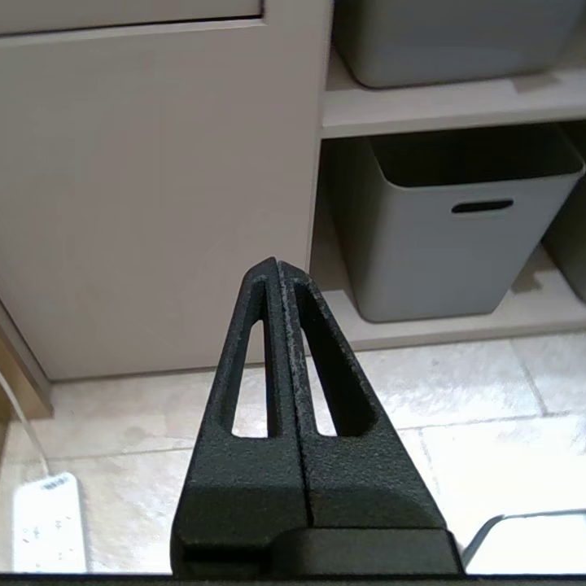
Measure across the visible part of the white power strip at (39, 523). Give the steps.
True size ~ 9.9 cm
Opposite edges: (13, 523), (82, 523)
Apparent size = 82 - 13 = 69 px
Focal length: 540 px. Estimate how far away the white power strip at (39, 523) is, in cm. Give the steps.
Distance = focal length * true size / apparent size = 540 * 9.9 / 69 = 77.5 cm
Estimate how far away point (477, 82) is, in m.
0.601
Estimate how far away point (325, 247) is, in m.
0.994
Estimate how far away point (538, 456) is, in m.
0.780
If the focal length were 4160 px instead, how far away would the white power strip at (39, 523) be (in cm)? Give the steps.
Distance = focal length * true size / apparent size = 4160 * 9.9 / 69 = 596.9 cm
